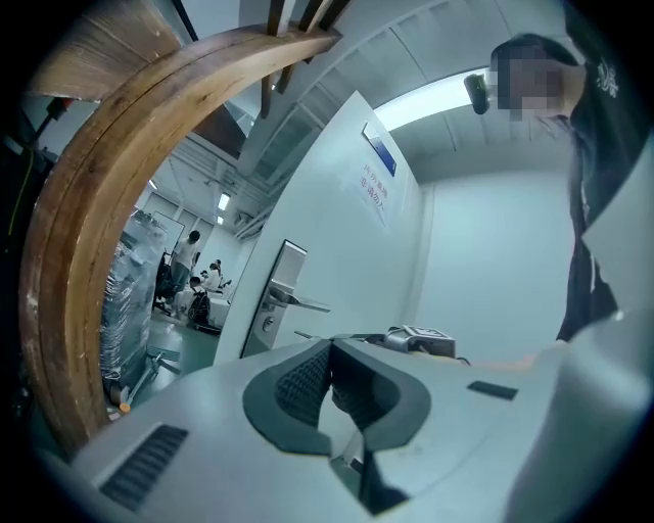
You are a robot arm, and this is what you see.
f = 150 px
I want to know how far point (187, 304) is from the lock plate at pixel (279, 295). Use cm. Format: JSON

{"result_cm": 264.8}

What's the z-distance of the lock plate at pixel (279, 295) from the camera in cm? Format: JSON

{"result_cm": 37.3}

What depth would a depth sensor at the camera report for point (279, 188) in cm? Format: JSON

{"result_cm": 234.9}

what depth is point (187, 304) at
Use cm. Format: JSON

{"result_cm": 188.1}

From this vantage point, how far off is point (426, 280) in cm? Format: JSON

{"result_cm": 86.0}

